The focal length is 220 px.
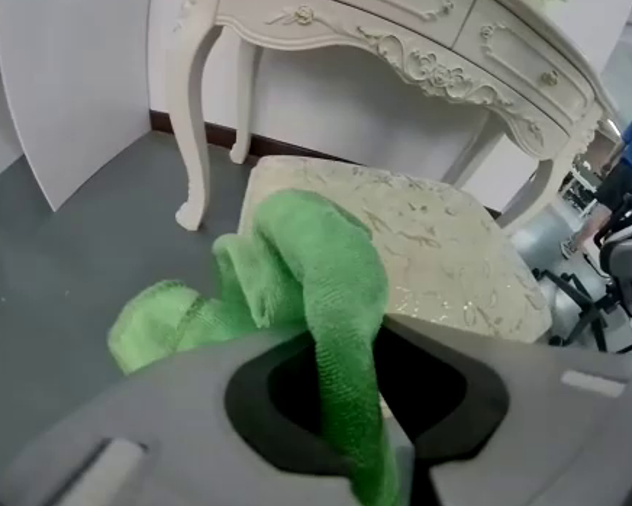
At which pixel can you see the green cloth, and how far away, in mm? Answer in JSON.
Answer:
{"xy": [309, 267], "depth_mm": 95}

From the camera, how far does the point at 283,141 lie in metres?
0.858

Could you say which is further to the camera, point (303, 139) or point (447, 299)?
point (303, 139)

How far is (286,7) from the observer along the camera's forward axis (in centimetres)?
20.4

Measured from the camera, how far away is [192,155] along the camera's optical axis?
0.462m

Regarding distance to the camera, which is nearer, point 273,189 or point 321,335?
point 321,335

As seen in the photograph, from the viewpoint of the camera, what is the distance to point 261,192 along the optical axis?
0.200 meters

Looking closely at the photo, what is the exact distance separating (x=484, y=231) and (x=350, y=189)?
18.1cm

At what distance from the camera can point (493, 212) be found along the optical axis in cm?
98.2

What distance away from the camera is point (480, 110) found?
598 millimetres

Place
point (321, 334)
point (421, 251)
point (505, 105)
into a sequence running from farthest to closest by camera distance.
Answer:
point (505, 105) → point (421, 251) → point (321, 334)

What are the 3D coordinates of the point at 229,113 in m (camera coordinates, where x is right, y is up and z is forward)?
(-0.384, 0.556, 0.790)

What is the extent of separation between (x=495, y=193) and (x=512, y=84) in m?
0.886

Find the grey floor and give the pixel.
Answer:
(58,261)

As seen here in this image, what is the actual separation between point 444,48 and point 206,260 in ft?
2.482

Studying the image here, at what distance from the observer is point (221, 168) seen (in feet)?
2.730

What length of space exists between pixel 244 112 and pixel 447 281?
0.809 metres

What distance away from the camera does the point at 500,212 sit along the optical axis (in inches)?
38.68

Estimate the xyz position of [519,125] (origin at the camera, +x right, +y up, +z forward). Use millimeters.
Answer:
(417, 250, 278)

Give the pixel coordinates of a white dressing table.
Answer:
(374, 0)
